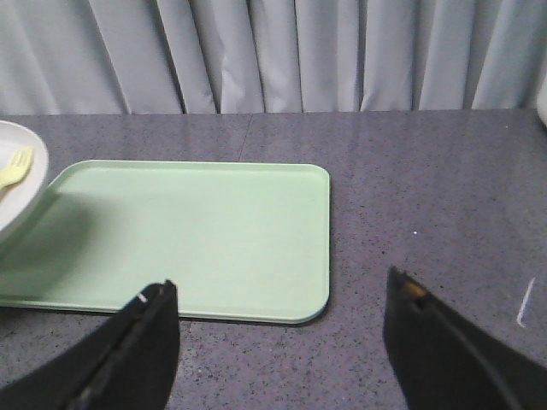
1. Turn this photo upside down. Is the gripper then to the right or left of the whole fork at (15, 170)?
Left
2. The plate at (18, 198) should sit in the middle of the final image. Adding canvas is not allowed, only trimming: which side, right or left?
Right
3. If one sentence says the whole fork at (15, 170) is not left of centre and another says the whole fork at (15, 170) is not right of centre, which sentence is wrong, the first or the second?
The first
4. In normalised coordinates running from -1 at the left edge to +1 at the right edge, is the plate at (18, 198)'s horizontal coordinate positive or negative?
Negative
